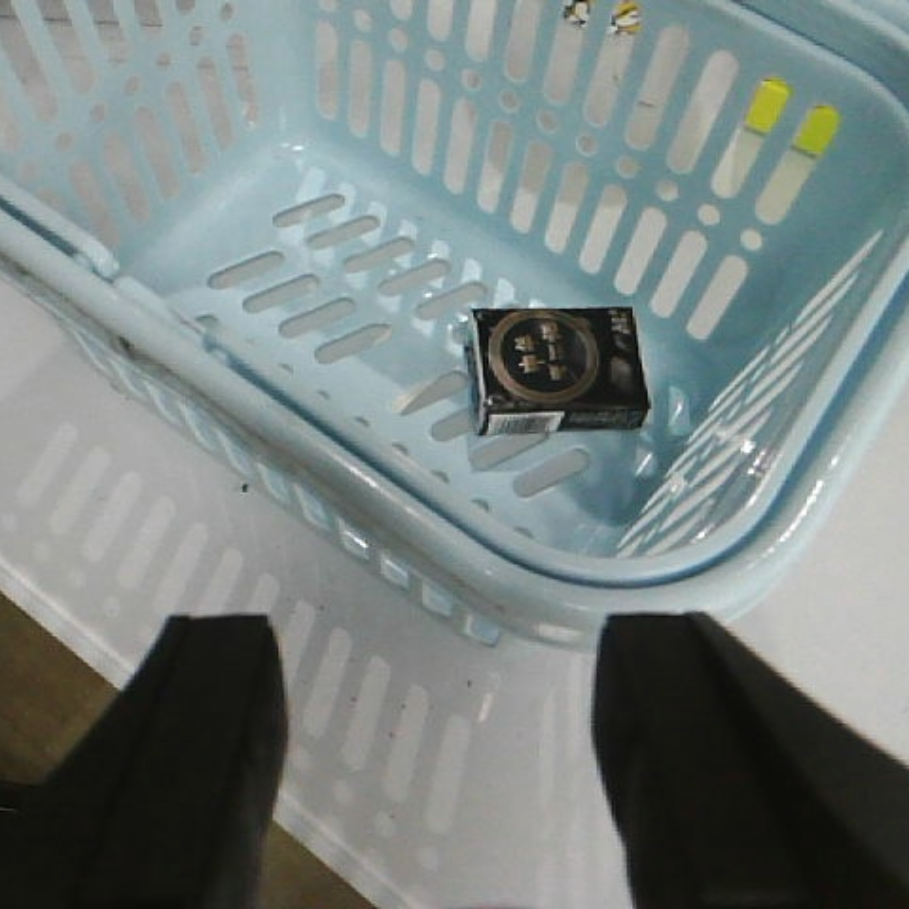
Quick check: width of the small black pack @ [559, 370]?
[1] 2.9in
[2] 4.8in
[1]
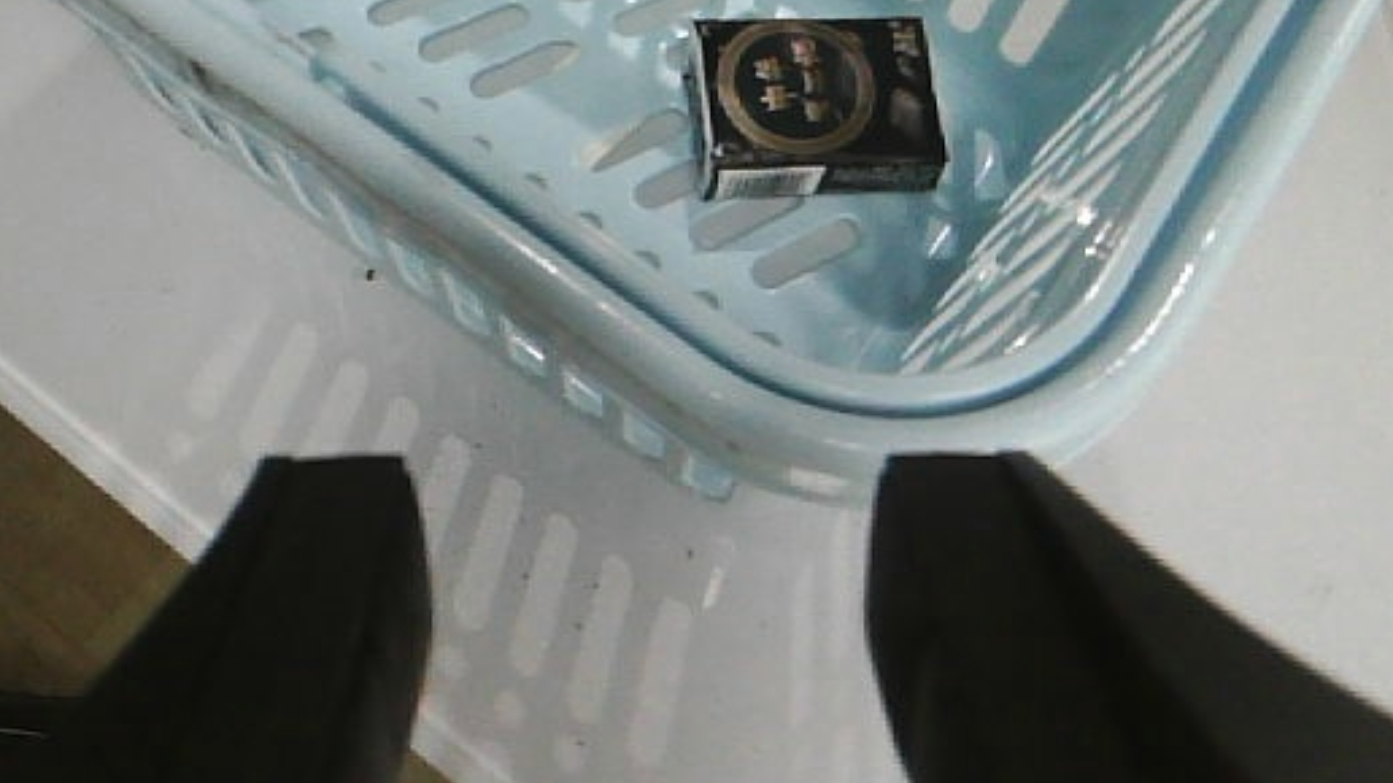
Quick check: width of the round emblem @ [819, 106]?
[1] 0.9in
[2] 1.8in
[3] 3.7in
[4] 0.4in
[2]
